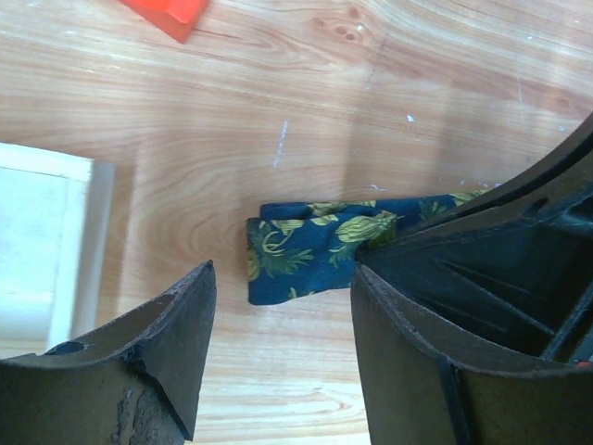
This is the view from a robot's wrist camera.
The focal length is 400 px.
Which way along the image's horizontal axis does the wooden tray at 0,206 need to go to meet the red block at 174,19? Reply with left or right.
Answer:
Right
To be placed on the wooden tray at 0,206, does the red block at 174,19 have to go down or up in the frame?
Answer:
Down
